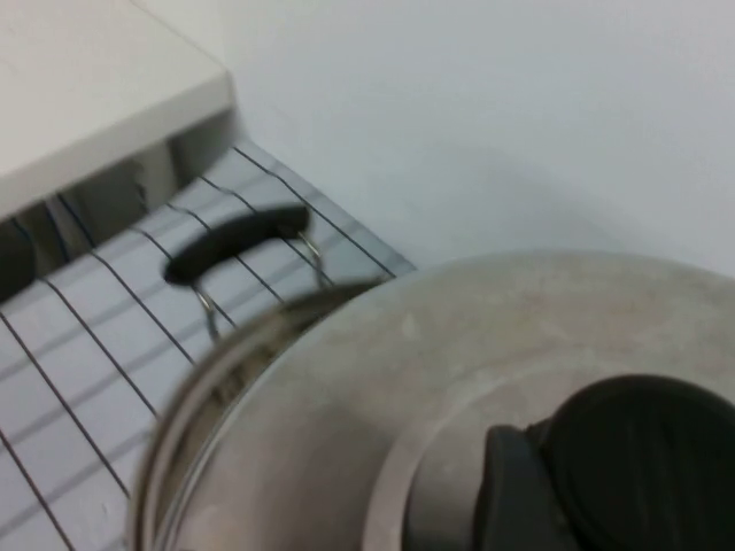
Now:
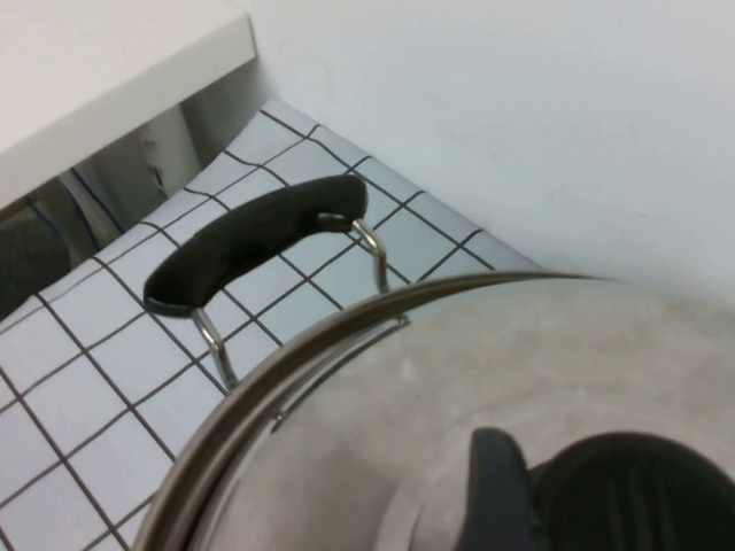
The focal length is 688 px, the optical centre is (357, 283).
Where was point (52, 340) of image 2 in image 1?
[60, 317]
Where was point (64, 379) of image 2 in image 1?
[70, 348]
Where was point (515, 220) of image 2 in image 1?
[426, 250]
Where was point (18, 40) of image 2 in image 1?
[40, 76]
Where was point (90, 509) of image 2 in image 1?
[89, 445]
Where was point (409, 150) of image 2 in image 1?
[350, 190]
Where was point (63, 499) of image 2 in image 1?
[69, 437]
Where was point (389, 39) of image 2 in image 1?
[340, 107]
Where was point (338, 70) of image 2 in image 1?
[299, 124]
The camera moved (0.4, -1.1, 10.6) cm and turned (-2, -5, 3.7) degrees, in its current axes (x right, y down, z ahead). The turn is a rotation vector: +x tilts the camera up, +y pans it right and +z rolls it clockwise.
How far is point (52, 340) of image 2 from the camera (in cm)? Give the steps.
Same point in image 1: (60, 317)
Lens distortion: small
Corrected for the turn = (60, 317) rotated by (2, 5, -3.7) degrees = (131, 309)
Parallax in x = 131 - 52 = 79 px
Pixels from centre = 131 - 357 = -226 px
Depth = (focal length * move right - pixels from centre * move ahead) / parallax = (688 * 0.4 - (-226) * 10.6) / 79 = (275.2 - (-2395.6)) / 79 = 2670.8 / 79 = 33.8 cm
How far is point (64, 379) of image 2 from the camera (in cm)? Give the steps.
Same point in image 1: (70, 348)
Lens distortion: small
Corrected for the turn = (70, 348) rotated by (2, 5, -3.7) degrees = (143, 338)
Parallax in x = 143 - 64 = 79 px
Pixels from centre = 143 - 357 = -214 px
Depth = (focal length * move right - pixels from centre * move ahead) / parallax = (688 * 0.4 - (-214) * 10.6) / 79 = (275.2 - (-2268.4)) / 79 = 2543.6 / 79 = 32.2 cm
